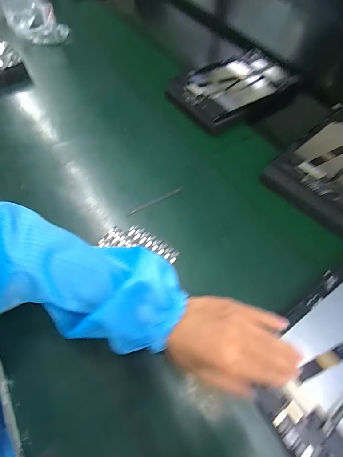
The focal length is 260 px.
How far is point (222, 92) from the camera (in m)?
0.518
